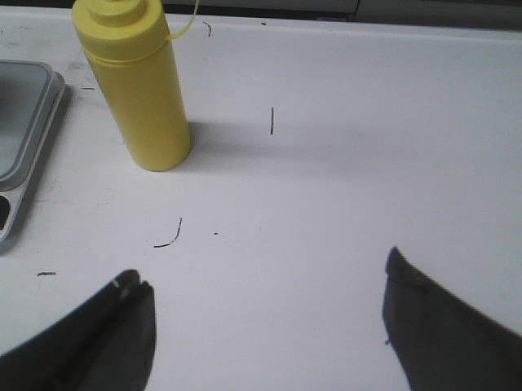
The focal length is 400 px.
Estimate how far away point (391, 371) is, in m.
0.320
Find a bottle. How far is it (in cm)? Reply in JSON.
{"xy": [122, 32], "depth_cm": 26.5}
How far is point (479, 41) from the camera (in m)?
0.517
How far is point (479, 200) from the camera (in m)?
0.401
